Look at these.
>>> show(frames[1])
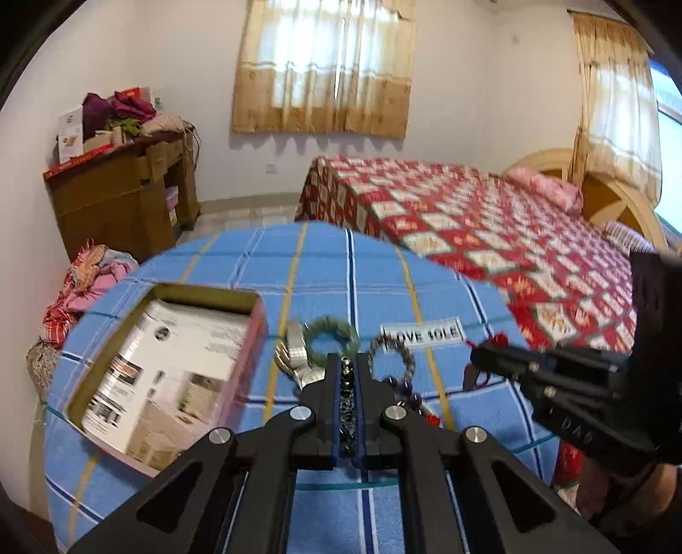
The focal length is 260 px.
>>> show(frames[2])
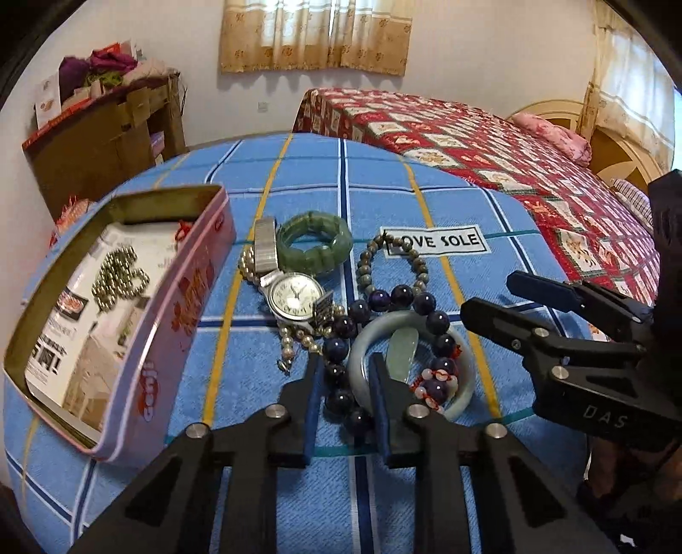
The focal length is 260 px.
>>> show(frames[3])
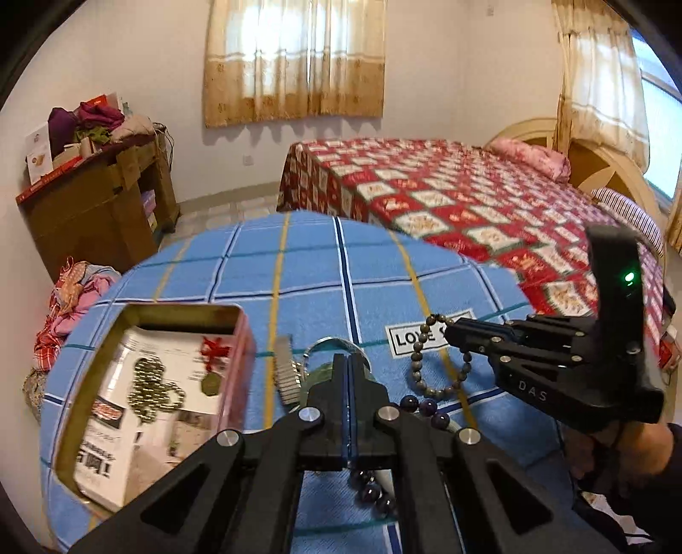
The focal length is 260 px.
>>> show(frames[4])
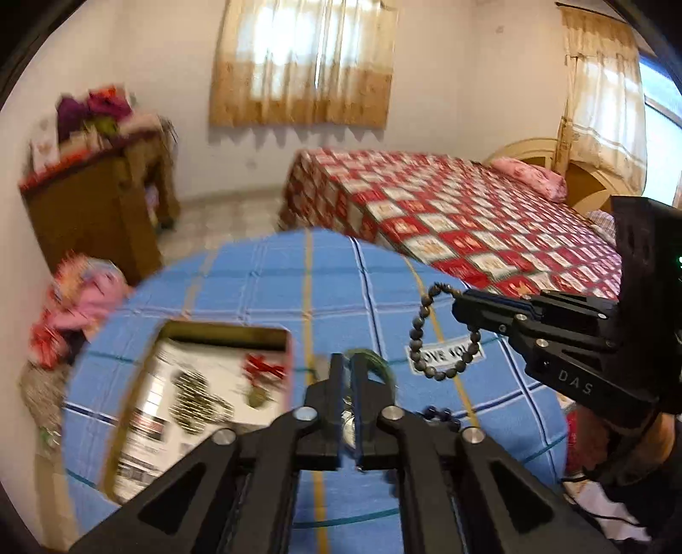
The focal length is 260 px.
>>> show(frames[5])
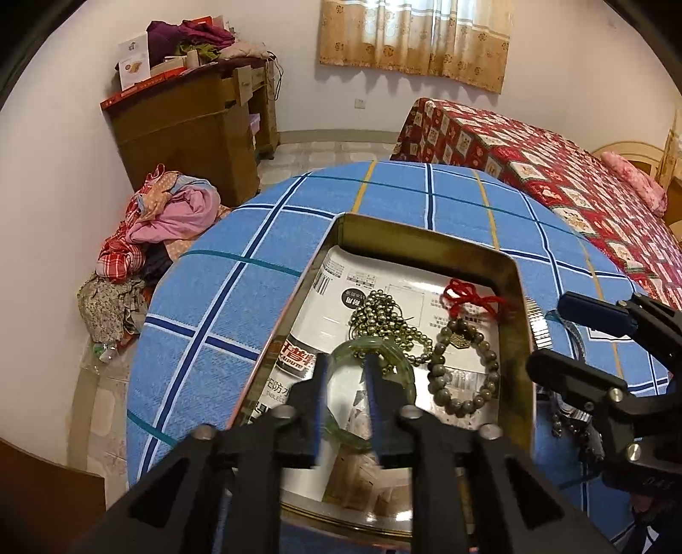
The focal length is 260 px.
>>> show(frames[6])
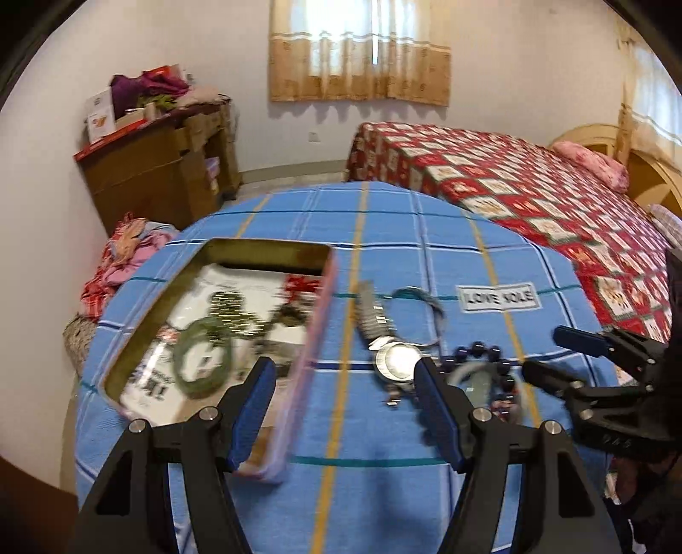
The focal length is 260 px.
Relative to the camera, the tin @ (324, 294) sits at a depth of 19.6 centimeters.
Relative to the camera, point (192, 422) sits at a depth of 6.5 centimeters.
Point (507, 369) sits 16.1 centimeters from the camera.
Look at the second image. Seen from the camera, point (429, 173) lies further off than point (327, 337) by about 13.8 centimeters.
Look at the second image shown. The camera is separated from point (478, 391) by 12.8 centimeters.
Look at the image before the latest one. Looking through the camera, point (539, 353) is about 9.1 centimeters away.
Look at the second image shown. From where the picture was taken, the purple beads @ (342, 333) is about 13.9 centimeters away.
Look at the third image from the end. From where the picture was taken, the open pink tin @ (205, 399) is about 20.8 centimeters away.
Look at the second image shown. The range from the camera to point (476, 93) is 178.7 centimeters.
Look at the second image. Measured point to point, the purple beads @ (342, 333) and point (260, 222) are 10.5 centimeters apart.
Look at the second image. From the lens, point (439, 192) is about 25.0 centimeters away.
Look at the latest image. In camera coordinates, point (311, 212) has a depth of 35.2 centimeters.
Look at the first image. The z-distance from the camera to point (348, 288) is 33.1 centimeters.
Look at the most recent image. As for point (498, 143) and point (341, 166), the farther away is point (341, 166).
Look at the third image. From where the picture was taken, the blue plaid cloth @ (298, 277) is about 29.7 centimeters away.
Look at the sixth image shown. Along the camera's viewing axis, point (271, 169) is 200.0 centimeters out.
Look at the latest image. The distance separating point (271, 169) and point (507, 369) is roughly 227.7 centimeters.
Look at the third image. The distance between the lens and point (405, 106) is 190.8 centimeters.
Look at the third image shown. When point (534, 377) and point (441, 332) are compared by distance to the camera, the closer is point (534, 377).
